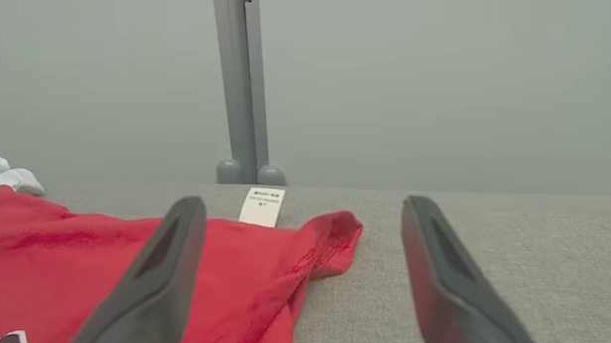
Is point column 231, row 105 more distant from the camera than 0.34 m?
yes
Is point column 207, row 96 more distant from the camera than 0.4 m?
yes
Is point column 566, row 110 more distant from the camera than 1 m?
no
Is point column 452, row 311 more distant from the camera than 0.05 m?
yes
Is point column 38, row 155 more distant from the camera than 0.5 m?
yes
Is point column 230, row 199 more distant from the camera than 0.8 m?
no
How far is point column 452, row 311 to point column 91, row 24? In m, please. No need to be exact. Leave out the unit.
0.70
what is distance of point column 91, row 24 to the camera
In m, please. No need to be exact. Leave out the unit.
0.66
